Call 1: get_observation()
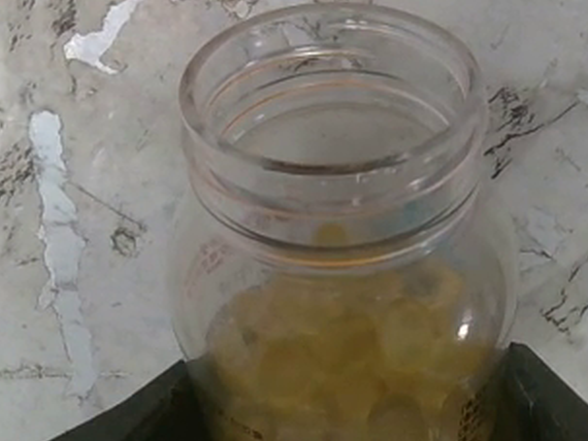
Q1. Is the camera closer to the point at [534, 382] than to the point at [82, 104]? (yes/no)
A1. Yes

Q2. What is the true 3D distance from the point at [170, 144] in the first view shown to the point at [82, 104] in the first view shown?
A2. 1.7cm

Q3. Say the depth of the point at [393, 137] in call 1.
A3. 10.6cm

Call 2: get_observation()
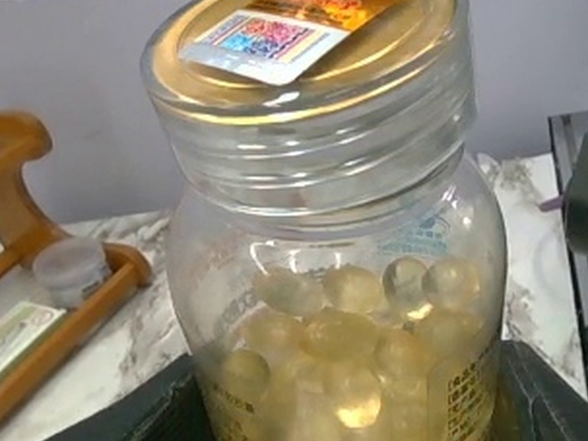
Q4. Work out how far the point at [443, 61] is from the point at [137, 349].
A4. 58.9cm

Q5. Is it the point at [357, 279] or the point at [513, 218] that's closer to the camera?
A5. The point at [357, 279]

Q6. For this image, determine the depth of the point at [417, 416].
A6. 10.4cm

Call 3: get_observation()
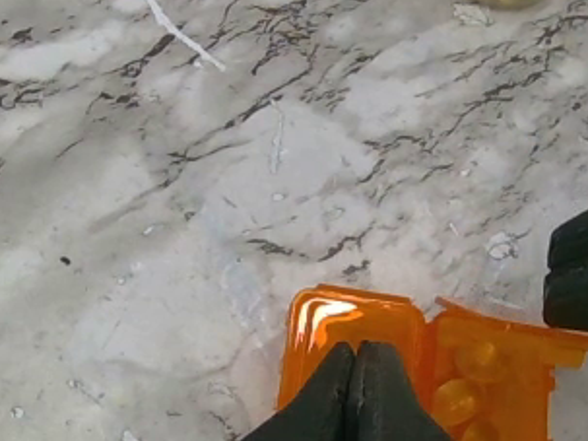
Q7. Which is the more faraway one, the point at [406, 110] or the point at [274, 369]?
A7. The point at [406, 110]

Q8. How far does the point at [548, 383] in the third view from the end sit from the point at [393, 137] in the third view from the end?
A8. 4.5cm

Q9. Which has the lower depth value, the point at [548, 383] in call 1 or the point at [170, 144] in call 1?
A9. The point at [548, 383] in call 1

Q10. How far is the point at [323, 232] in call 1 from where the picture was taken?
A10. 9.6cm

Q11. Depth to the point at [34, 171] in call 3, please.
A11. 18.1cm

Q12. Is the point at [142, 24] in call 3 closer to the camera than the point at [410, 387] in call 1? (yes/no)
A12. No

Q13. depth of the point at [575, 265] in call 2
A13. 55.8cm

